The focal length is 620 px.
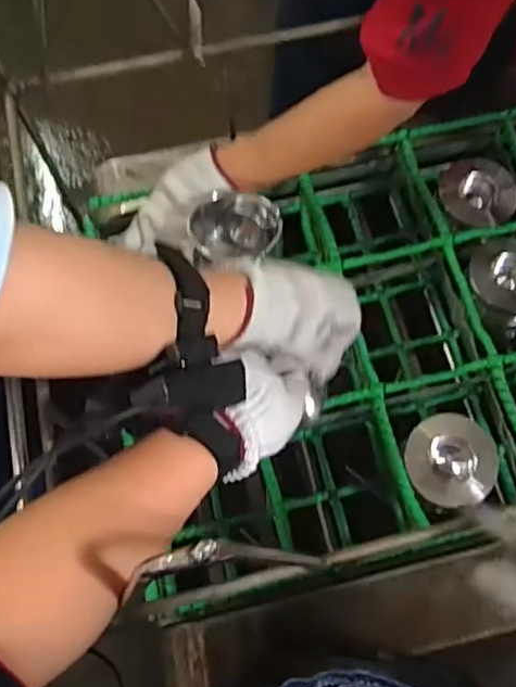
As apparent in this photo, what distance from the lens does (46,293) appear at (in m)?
0.323

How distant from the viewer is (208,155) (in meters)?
0.667

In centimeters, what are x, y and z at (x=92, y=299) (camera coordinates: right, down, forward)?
(-8.8, -2.3, 33.8)

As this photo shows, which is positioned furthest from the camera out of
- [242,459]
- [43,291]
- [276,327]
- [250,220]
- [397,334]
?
[397,334]

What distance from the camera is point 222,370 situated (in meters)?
0.391

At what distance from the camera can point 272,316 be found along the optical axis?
452mm

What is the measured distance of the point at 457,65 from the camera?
1.996 feet

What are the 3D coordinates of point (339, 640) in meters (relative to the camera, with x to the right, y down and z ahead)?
(0.079, 0.290, 0.577)

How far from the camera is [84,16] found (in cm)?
171.1

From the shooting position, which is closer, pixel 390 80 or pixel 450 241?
pixel 390 80

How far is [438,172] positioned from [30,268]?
66.0cm

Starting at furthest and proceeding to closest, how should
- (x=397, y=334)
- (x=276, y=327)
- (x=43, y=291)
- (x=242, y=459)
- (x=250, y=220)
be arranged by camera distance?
(x=397, y=334) > (x=250, y=220) > (x=276, y=327) > (x=242, y=459) > (x=43, y=291)

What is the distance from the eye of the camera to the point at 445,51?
1.942 feet

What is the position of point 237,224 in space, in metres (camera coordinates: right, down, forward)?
(-0.021, -0.124, 0.664)

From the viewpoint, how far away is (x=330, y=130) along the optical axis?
0.625 meters

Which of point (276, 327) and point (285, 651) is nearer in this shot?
point (276, 327)

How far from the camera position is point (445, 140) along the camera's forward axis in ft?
2.737

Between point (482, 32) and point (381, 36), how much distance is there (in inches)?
3.70

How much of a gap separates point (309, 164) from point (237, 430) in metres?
0.343

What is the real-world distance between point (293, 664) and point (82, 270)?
1.462 feet

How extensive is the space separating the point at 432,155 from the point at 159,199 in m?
0.386

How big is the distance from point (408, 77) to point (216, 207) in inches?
8.83

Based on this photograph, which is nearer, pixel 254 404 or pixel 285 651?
pixel 254 404
